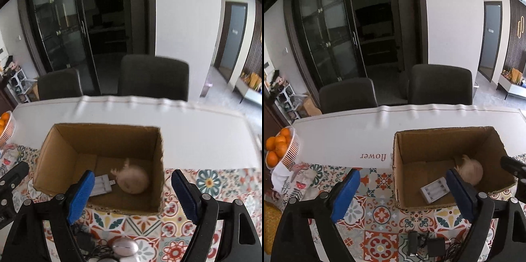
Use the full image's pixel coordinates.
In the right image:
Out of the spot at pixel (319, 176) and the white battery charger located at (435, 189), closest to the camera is the white battery charger located at (435, 189).
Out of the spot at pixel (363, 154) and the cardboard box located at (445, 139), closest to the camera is the cardboard box located at (445, 139).
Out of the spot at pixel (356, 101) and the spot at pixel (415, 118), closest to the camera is the spot at pixel (415, 118).
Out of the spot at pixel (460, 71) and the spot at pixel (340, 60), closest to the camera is the spot at pixel (460, 71).
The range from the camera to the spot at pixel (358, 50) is 112.5 centimetres.
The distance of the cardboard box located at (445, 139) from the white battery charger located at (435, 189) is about 13.4 centimetres.
